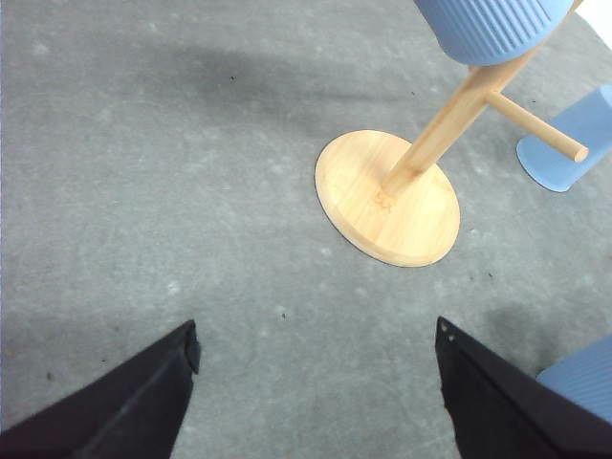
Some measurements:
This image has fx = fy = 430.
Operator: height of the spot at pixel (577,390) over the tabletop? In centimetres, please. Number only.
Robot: 5.2
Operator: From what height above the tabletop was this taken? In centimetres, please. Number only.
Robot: 29.2
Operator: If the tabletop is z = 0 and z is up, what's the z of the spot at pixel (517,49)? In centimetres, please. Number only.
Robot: 19.6
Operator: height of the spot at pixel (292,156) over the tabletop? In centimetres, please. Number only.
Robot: 0.0
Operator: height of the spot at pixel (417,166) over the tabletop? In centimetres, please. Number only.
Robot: 5.8
